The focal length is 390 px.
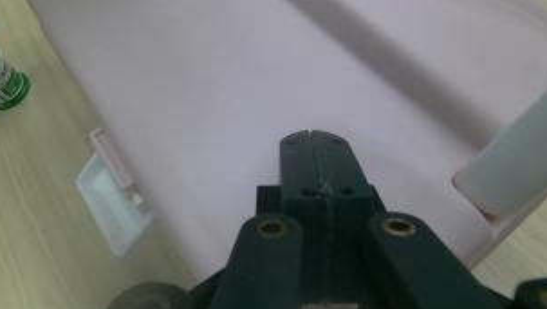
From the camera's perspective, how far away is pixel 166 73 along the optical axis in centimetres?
13.4

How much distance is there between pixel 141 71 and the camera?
5.33 inches

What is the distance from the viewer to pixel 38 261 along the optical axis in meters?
0.274

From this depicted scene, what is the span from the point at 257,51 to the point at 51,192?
238 millimetres

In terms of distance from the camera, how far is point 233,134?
0.370 ft

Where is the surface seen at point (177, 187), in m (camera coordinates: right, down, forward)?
(-0.025, 0.008, 0.103)

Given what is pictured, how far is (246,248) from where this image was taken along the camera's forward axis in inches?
2.60

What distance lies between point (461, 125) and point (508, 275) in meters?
0.183

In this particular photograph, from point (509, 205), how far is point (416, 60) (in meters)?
0.053

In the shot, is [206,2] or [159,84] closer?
[159,84]

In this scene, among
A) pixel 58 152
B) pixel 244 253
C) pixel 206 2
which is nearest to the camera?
pixel 244 253

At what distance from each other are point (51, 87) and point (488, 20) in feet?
1.122

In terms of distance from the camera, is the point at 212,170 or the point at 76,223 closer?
the point at 212,170

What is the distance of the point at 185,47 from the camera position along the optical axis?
0.457 ft

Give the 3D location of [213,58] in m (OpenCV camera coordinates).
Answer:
(-0.021, -0.033, 0.135)

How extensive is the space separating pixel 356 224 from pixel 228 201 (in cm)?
3.6

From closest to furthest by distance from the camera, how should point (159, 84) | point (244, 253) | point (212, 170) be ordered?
point (244, 253)
point (212, 170)
point (159, 84)

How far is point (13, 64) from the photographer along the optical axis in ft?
1.183

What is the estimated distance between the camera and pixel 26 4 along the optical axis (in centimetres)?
39.5

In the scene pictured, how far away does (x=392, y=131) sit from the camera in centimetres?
10.5

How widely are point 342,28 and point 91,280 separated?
232 millimetres

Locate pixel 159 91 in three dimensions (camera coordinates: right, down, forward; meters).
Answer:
(-0.037, -0.021, 0.129)

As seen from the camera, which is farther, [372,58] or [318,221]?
[372,58]
